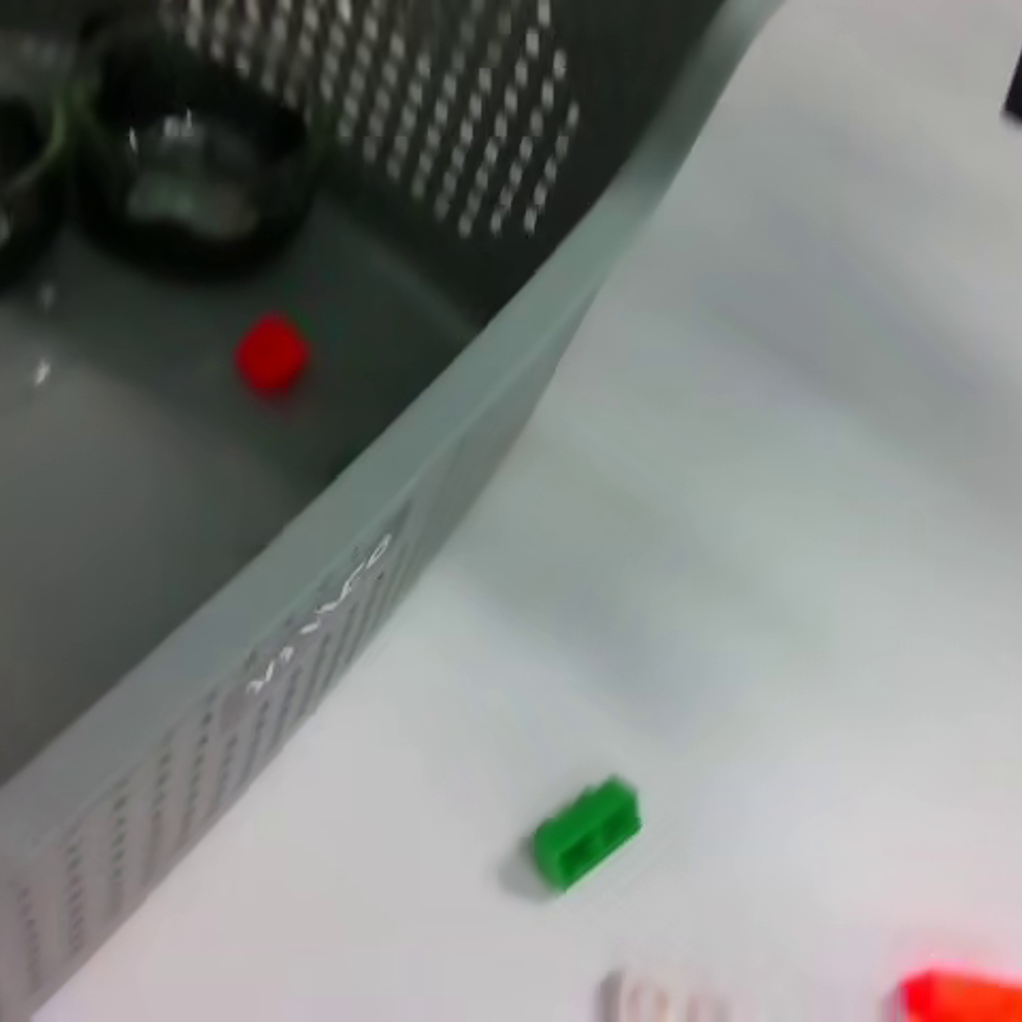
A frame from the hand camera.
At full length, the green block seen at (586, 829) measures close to 3.5 centimeters.
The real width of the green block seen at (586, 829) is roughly 1.8 centimeters.
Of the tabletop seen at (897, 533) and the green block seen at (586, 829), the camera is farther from the tabletop.
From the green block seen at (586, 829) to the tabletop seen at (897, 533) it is 17.3 centimeters.
